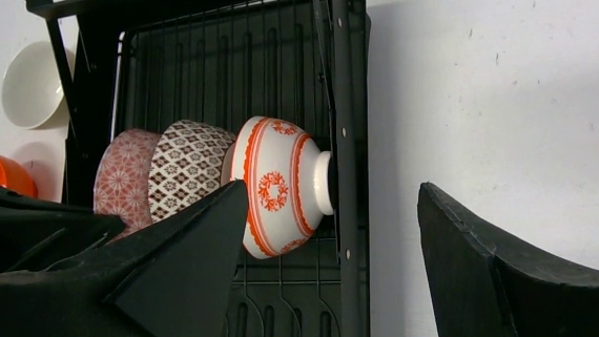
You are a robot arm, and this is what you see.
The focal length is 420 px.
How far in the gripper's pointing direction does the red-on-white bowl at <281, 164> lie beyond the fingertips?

About 92 millimetres

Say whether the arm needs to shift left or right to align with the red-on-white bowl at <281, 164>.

Left

